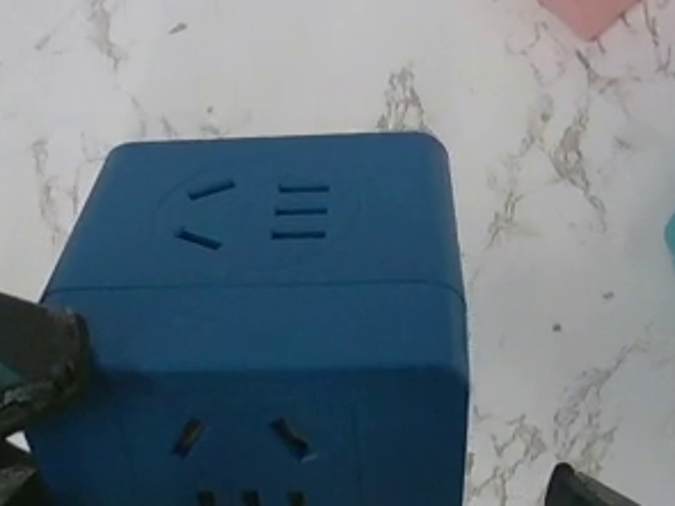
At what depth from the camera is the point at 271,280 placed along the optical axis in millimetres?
119

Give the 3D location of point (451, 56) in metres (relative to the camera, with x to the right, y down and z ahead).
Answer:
(0.051, -0.088, 0.421)

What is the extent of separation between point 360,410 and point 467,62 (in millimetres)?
328

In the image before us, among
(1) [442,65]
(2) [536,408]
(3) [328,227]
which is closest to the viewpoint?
(3) [328,227]

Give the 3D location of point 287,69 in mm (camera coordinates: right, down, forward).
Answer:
(-26, -91, 467)

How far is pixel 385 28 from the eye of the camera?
445 mm

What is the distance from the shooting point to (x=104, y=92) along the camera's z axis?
1.736 ft

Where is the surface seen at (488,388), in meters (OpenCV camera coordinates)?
(0.061, 0.055, 0.359)

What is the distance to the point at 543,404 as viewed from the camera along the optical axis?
0.347 metres

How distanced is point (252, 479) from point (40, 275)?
0.422 meters

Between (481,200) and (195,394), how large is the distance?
11.55 inches

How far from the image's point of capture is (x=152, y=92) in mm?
510

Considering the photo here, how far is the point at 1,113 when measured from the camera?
572 millimetres

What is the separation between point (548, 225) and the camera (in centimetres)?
37.1

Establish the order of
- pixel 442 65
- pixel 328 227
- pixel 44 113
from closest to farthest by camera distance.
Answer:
pixel 328 227 < pixel 442 65 < pixel 44 113

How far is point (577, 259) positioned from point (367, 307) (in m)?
0.263

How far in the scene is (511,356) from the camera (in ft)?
1.180

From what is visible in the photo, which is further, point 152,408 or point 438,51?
point 438,51

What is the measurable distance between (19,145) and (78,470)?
1.547 ft

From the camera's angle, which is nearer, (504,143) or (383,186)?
(383,186)

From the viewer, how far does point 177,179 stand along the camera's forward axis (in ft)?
0.464

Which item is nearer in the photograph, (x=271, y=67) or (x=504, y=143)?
(x=504, y=143)

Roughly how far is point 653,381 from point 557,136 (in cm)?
11.1
